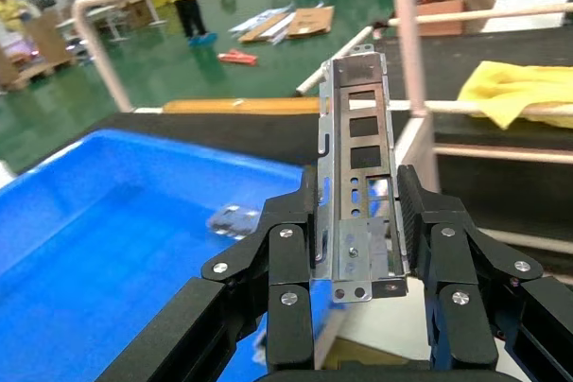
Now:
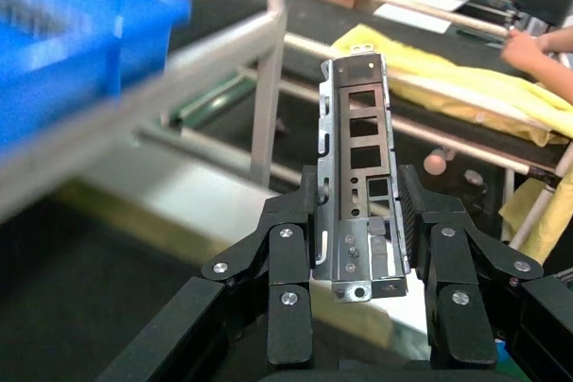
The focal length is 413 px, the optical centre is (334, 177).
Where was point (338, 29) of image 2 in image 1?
[456, 67]
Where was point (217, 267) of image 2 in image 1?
on the gripper
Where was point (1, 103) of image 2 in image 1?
hidden
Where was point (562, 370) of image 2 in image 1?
on the gripper
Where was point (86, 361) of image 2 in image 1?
out of view
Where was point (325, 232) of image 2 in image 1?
moved
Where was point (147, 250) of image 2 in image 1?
out of view
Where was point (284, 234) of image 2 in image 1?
on the gripper
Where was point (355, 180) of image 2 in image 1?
moved
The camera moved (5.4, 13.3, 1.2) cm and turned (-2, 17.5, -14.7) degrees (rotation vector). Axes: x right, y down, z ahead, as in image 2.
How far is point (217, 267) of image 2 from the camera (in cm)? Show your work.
In image 1: it moves with the camera, so can't triangulate
Depth ≈ 10.9 cm
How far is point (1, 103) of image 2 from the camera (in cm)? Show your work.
In image 1: hidden, so can't triangulate
Depth ≈ 22.5 cm
